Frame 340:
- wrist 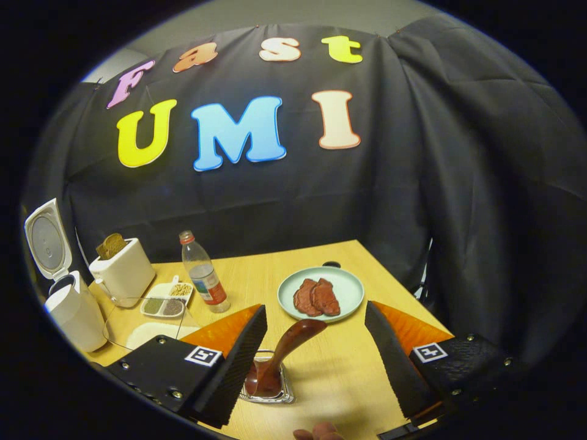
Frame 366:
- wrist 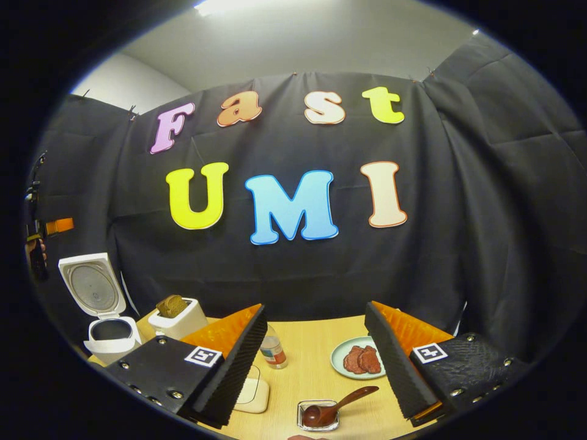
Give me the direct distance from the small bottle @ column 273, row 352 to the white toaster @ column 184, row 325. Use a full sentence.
The segment joining the small bottle @ column 273, row 352 and the white toaster @ column 184, row 325 has a length of 298 millimetres.

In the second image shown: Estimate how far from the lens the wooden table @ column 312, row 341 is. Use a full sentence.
In camera coordinates, the wooden table @ column 312, row 341 has a depth of 534 millimetres.

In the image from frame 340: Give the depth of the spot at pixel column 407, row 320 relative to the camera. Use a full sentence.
The depth of the spot at pixel column 407, row 320 is 94 millimetres.

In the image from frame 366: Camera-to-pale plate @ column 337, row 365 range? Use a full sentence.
The pale plate @ column 337, row 365 lies at roughly 389 millimetres from the camera.

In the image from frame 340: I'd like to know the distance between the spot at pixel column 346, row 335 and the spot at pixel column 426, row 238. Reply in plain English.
Straight-line distance, the spot at pixel column 346, row 335 to the spot at pixel column 426, row 238: 624 millimetres.

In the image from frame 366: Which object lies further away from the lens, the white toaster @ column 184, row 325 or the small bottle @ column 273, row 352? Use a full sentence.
Of the white toaster @ column 184, row 325 and the small bottle @ column 273, row 352, the one farther from the camera is the white toaster.

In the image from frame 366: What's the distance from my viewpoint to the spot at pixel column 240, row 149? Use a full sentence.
The spot at pixel column 240, row 149 lies at roughly 809 millimetres from the camera.

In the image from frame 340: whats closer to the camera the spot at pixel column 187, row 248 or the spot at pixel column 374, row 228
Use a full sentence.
When the spot at pixel column 187, row 248 and the spot at pixel column 374, row 228 are compared by distance to the camera, the closer is the spot at pixel column 187, row 248.

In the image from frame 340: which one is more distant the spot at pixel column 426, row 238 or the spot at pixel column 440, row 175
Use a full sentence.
Comparing the spot at pixel column 426, row 238 with the spot at pixel column 440, row 175, the object at greater depth is the spot at pixel column 426, row 238.

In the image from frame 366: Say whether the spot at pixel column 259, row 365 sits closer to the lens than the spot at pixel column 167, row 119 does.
yes

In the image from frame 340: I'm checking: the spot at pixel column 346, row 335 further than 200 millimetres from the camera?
yes

